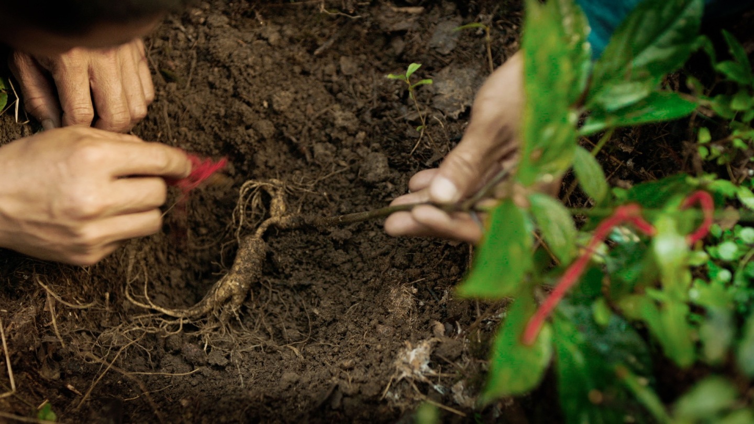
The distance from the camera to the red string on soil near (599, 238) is 31.0 centimetres.
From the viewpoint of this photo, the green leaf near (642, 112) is 35.8 centimetres away.
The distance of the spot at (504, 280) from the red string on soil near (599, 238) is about 6.3 centimetres.
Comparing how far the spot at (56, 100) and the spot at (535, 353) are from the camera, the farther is the spot at (56, 100).
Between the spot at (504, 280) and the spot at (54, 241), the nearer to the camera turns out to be the spot at (504, 280).
